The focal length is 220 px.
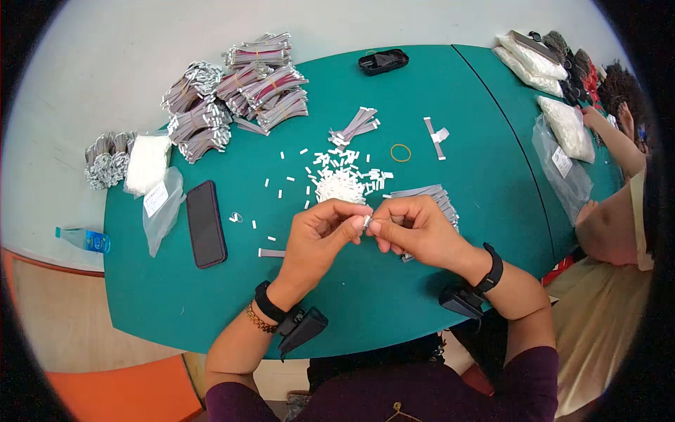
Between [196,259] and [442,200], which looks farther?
[196,259]

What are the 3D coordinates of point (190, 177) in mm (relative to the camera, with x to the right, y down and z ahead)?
(-301, -61, 393)

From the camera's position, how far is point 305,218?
235 millimetres

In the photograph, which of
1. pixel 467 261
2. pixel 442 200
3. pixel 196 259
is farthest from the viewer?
pixel 196 259

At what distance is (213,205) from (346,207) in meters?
0.265

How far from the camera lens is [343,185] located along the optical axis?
1.094 ft

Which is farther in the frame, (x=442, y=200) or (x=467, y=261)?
(x=442, y=200)

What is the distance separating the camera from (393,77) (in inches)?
14.84

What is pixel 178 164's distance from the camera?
418 millimetres

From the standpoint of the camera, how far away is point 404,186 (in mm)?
328

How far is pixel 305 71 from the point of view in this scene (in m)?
0.428

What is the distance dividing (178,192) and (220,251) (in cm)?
13.1

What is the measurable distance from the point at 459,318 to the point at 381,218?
21.9 centimetres

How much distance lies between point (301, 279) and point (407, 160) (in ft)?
0.814

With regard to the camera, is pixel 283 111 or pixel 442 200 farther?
pixel 283 111

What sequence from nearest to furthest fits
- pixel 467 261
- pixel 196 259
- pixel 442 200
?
pixel 467 261 < pixel 442 200 < pixel 196 259

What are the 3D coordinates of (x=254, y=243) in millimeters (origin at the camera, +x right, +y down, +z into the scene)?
(-123, 62, 338)

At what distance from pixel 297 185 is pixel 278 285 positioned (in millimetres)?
174

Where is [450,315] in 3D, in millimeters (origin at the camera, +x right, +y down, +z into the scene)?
(182, 165, 257)

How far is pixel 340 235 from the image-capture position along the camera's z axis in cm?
22.7

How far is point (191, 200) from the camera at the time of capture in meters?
0.371

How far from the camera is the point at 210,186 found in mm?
371

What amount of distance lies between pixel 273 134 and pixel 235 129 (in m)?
0.099
